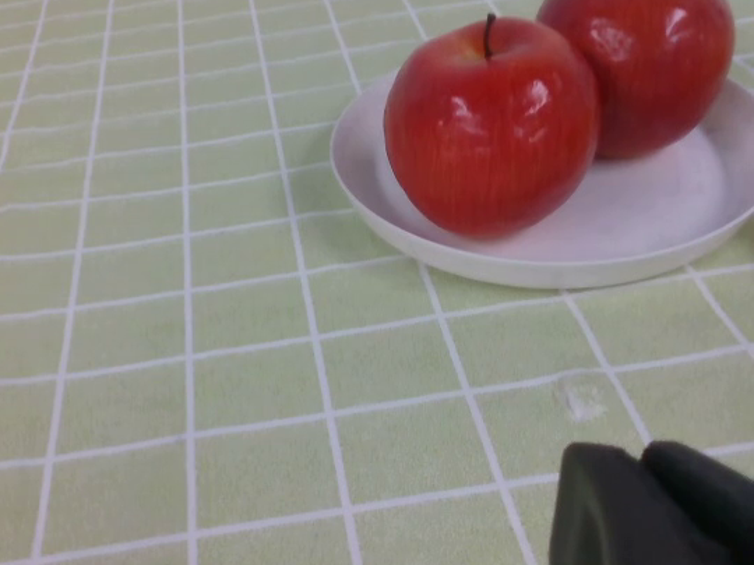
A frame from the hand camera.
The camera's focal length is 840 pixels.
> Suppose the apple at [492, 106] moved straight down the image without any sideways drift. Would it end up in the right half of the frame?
yes
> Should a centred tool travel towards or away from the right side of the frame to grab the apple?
towards
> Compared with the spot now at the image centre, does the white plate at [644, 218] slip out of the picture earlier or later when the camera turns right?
later
